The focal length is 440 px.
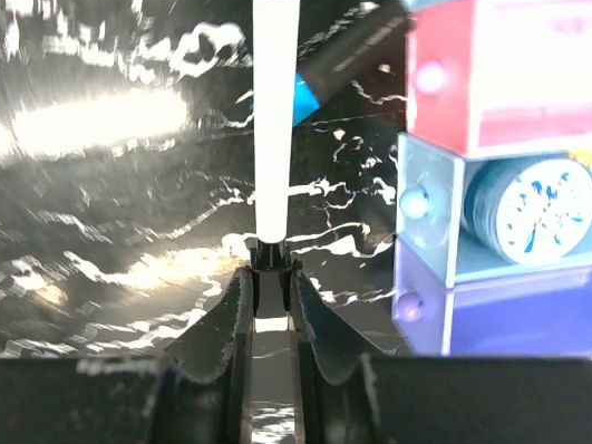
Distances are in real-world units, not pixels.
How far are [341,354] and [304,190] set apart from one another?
8.69 inches

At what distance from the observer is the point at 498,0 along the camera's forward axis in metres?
0.267

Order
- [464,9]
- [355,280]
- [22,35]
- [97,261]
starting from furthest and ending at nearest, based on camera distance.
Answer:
[355,280]
[97,261]
[22,35]
[464,9]

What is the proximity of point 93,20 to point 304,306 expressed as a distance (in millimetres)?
217

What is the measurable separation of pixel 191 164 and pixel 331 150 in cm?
9.1

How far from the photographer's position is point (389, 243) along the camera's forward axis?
321mm

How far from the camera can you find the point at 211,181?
28.1 cm

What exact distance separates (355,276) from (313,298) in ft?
0.714

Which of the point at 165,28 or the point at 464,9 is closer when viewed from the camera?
the point at 464,9

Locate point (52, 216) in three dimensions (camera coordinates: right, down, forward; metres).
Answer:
(-0.155, -0.003, 0.271)

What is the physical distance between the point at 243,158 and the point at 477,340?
0.209 meters

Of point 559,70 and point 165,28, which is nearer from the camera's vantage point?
point 165,28

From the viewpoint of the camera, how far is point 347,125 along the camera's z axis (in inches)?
11.15

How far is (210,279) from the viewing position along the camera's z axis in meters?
0.306

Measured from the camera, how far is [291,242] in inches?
12.08

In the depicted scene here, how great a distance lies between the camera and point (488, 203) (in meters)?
0.244

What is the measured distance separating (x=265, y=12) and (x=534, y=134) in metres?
0.205

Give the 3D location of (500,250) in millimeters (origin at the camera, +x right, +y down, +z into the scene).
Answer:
(115, 16, 250)

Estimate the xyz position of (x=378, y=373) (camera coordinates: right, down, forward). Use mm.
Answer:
(6, 12, 34)

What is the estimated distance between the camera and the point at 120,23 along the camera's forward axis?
0.783ft

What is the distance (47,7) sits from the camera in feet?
0.752

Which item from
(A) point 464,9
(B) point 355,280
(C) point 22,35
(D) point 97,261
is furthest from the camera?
(B) point 355,280

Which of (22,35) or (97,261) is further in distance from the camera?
(97,261)
